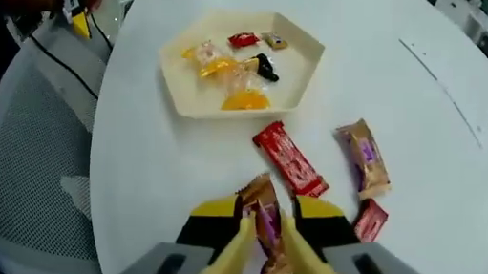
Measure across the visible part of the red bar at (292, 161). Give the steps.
True span ≈ 2.7 cm
Edge pixels: (279, 171), (302, 154)
Span in pixels = √((302 - 279)² + (171 - 154)²) = 29 px
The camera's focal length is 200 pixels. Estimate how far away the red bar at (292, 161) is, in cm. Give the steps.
Depth = focal length · true span / span in pixels = 200 · 2.7 / 29 = 18.6 cm
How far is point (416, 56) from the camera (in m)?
0.322
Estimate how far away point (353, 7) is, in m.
0.420
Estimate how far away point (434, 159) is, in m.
0.194
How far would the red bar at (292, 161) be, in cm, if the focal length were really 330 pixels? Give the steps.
Depth = focal length · true span / span in pixels = 330 · 2.7 / 29 = 30.7 cm
